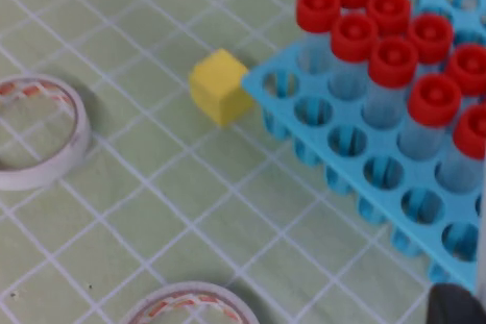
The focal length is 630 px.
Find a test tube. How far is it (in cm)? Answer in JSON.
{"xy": [393, 60], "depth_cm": 38.0}
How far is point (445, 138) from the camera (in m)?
0.382
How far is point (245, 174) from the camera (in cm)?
45.2
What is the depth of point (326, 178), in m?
0.440
